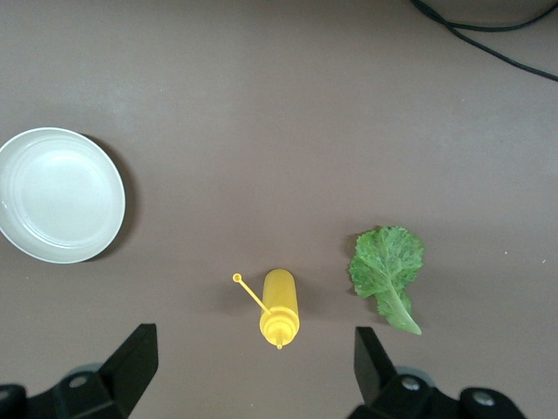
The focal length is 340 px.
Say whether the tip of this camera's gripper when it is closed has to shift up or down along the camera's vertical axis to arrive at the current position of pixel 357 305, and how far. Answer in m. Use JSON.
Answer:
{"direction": "down", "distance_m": 0.092}

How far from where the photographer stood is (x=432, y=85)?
489mm

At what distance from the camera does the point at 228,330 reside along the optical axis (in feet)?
1.801

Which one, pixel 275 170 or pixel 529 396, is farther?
pixel 529 396

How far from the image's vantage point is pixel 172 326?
0.546m

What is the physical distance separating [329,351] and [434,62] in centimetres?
47.5

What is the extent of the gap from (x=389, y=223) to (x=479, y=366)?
0.298 metres

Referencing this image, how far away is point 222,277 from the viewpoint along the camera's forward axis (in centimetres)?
53.4

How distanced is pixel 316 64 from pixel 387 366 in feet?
1.485

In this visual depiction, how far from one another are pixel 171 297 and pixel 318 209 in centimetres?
27.3

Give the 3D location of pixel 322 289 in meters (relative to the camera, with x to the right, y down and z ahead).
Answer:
(0.065, 0.125, 0.540)

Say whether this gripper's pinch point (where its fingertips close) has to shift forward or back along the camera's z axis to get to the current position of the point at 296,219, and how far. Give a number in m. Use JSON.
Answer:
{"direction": "forward", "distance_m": 0.356}

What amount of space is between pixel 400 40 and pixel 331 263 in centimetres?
34.2

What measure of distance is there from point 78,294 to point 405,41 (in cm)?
63.2

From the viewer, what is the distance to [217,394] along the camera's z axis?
568mm

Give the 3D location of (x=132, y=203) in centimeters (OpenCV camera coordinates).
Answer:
(-22.7, -1.1, 51.3)

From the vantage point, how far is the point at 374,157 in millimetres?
506

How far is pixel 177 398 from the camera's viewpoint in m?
0.568

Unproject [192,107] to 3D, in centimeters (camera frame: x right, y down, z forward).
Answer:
(-13.0, -15.0, 49.1)

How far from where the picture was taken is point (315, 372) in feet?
1.847

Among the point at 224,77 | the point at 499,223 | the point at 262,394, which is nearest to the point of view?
the point at 224,77

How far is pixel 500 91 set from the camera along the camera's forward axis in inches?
19.34

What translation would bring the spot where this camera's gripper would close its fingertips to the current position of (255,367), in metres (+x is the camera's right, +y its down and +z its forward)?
(-0.031, 0.200, 0.396)

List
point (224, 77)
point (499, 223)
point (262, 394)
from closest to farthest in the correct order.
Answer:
point (224, 77), point (499, 223), point (262, 394)

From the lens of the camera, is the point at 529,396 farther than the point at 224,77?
Yes

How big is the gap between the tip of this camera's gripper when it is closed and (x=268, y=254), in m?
0.365
